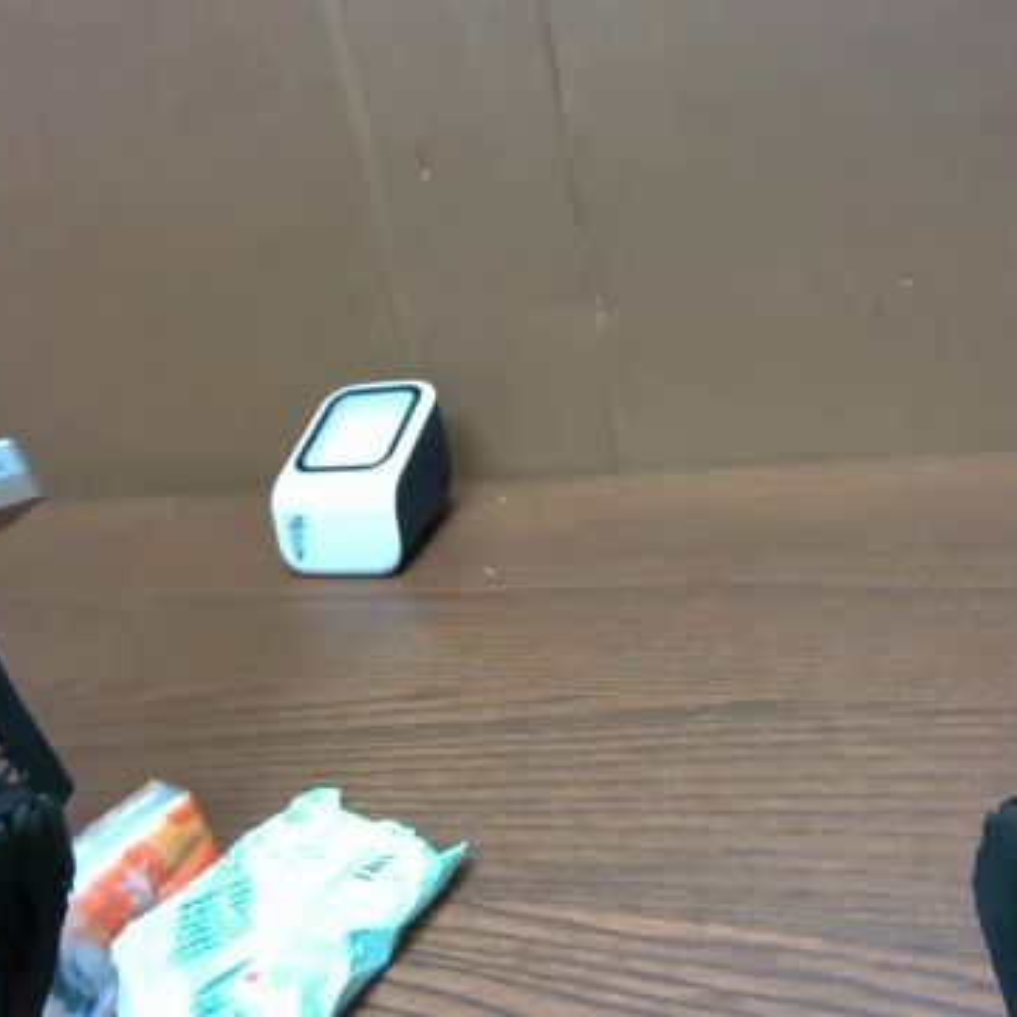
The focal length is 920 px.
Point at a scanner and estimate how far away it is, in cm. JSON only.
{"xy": [360, 478], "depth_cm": 56.8}
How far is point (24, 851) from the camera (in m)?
0.087
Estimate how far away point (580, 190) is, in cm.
59.0
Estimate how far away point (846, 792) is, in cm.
34.4
